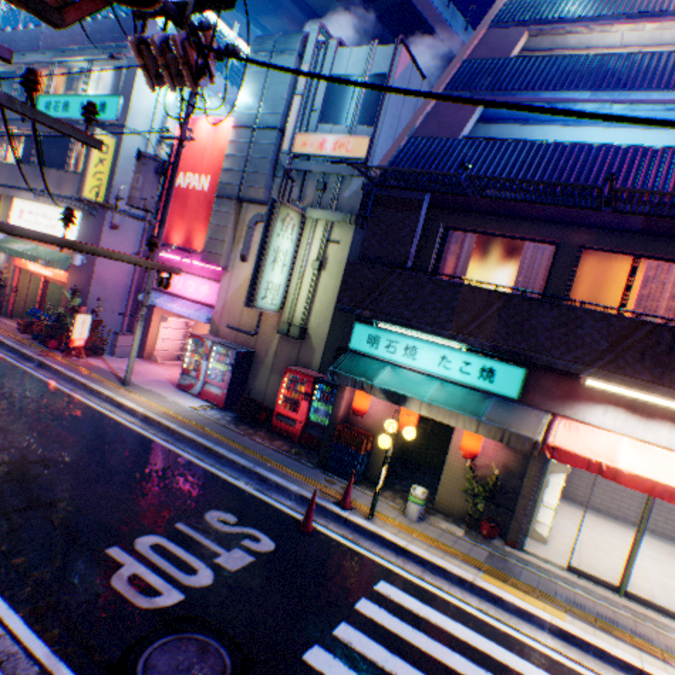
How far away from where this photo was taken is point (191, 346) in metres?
16.3

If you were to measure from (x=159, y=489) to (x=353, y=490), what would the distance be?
4.43 meters

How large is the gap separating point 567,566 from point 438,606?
152 inches

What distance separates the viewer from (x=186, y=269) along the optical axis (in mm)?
18657

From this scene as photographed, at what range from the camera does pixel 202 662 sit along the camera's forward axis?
5.35 meters

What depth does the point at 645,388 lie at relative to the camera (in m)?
7.81

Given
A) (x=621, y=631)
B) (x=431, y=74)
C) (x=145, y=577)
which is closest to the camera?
(x=145, y=577)

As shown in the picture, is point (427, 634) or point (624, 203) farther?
point (624, 203)

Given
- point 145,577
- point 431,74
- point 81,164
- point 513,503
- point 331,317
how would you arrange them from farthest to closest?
1. point 431,74
2. point 81,164
3. point 331,317
4. point 513,503
5. point 145,577

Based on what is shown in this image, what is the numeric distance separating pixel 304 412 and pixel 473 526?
5670 millimetres

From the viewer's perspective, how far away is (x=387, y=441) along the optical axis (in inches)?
363

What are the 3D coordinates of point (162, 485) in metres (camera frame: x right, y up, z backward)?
(-3.59, -3.06, -9.46)

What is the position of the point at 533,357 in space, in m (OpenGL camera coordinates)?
(3.85, -0.39, -8.76)

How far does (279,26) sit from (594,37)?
27881mm

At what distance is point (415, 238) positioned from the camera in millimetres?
10352

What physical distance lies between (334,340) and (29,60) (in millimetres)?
19612

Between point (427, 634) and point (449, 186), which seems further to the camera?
point (449, 186)

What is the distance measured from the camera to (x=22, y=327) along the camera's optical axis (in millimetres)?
18871

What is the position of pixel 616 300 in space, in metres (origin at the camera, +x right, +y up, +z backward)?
(6.04, 0.80, -9.65)

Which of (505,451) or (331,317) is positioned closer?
(505,451)

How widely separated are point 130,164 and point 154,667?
57.0ft

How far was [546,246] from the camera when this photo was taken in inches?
406

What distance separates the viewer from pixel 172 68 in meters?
4.53
